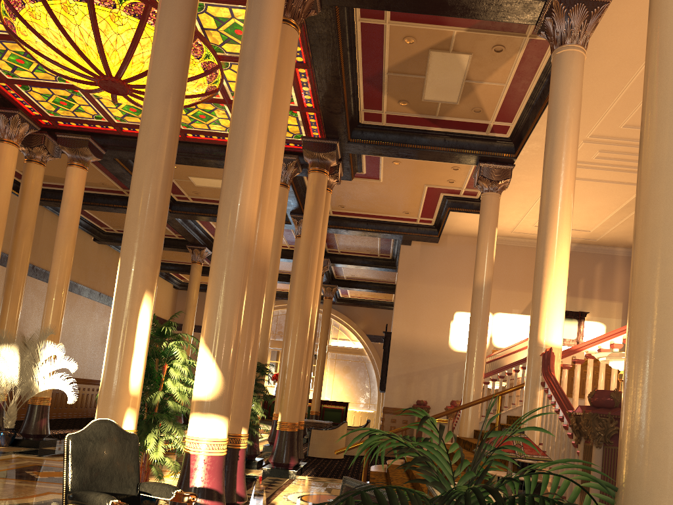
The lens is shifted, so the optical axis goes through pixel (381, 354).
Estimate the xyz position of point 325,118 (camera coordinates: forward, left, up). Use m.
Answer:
(9.30, 0.96, 3.84)

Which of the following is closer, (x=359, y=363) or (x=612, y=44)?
(x=612, y=44)

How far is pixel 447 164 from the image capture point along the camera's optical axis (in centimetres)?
1133

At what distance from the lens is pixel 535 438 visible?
5.80m

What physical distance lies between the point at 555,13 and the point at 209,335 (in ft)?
16.4

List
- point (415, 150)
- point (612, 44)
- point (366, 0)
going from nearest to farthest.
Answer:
point (366, 0) < point (612, 44) < point (415, 150)

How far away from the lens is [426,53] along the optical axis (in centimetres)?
787

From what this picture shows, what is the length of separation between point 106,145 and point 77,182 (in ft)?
3.37

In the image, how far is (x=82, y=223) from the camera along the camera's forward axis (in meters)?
17.6

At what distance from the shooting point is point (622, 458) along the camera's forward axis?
1740 mm

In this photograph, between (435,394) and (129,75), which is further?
(435,394)

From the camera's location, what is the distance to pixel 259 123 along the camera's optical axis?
5.25 m

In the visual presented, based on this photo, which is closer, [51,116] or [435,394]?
[51,116]

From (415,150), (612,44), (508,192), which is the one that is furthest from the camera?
(508,192)

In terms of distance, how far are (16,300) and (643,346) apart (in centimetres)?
1190

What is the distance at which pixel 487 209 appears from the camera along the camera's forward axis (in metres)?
10.4

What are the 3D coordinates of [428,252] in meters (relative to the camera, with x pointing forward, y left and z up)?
(16.10, -1.29, 2.88)

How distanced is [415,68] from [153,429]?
20.1 feet

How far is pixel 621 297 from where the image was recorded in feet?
51.8

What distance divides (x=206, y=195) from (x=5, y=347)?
6.23m

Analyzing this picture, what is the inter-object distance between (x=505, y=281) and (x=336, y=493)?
9323 mm

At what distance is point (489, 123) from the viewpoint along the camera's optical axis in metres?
9.52

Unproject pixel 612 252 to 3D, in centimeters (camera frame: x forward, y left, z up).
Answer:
(1590, -640, 284)
